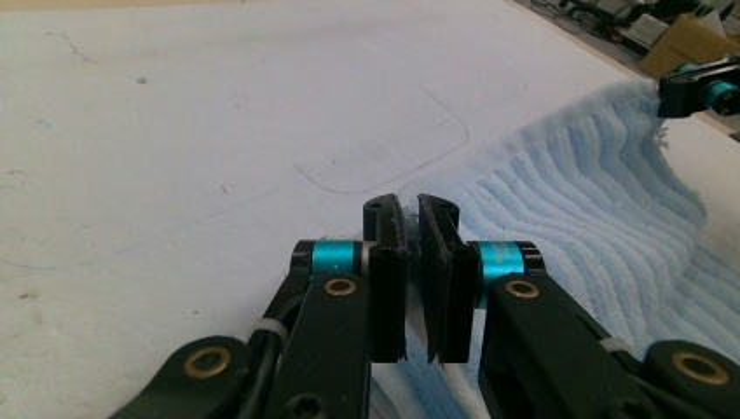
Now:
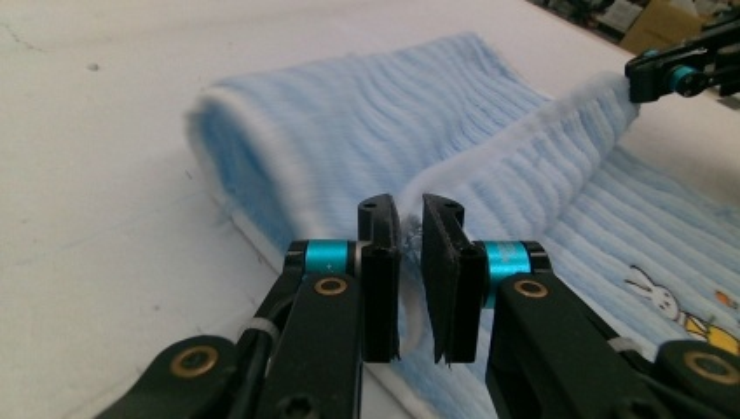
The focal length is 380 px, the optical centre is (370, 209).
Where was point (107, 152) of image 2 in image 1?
[153, 164]
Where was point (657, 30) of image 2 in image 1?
[681, 48]
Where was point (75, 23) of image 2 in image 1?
[125, 36]
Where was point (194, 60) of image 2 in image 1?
[231, 76]
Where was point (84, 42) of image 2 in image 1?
[133, 55]
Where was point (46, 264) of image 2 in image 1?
[103, 266]
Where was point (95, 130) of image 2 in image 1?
[142, 142]
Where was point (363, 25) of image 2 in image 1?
[388, 44]
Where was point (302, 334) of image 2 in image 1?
on the gripper
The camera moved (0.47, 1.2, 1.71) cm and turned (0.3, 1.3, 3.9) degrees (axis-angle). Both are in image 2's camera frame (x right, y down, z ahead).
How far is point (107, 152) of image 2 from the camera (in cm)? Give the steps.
Match in image 1: (153, 164)
Lens distortion: small
With the camera's turn undone = (153, 164) rotated by (-0.3, -1.3, -3.9) degrees = (139, 181)
Shift in x = 139 - 107 = 32 px
Pixels from centre = 139 - 370 = -231 px
Depth = (focal length * move right - pixels from centre * move ahead) / shift = (380 * 0.47 - (-231) * 1.71) / 32 = (178.6 - (-395.01)) / 32 = 573.61 / 32 = 17.9 cm
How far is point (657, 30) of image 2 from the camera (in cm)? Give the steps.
Match in image 1: (681, 48)
Lens distortion: small
With the camera's turn undone = (681, 48) rotated by (-0.3, -1.3, -3.9) degrees = (655, 33)
Shift in y = 33 - 30 = 3 px, too small to triangulate
Depth by eye: about 238.9 cm
